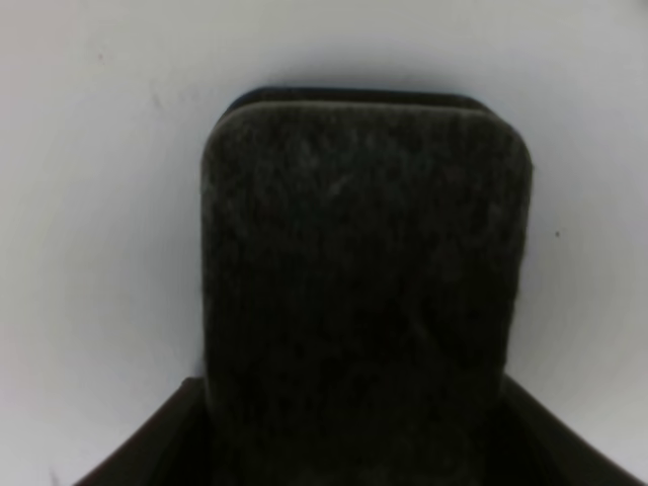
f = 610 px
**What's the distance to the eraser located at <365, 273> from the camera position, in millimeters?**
94 millimetres

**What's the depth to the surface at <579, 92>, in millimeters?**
111 millimetres

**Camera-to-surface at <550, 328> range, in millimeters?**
129 millimetres

